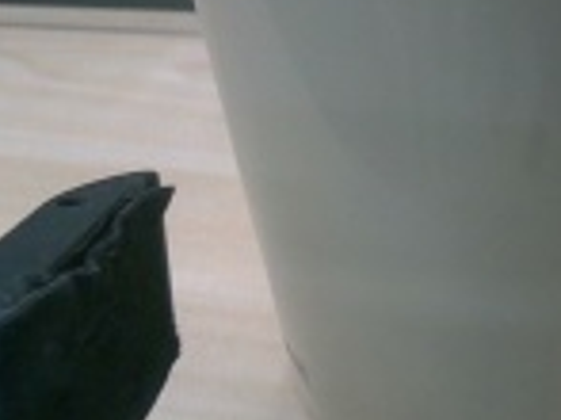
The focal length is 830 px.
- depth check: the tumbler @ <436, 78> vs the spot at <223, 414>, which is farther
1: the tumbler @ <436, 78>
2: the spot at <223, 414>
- 2
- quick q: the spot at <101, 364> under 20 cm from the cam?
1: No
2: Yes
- 2
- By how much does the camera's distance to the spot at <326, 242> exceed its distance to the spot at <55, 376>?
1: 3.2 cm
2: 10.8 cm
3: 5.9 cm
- 3
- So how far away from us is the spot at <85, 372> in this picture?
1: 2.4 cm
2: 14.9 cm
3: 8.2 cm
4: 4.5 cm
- 3
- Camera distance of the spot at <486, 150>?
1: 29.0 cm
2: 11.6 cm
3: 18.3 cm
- 2
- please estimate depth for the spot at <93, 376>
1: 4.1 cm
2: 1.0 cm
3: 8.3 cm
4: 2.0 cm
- 3
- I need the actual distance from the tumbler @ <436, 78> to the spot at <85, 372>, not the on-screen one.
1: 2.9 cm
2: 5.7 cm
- 2
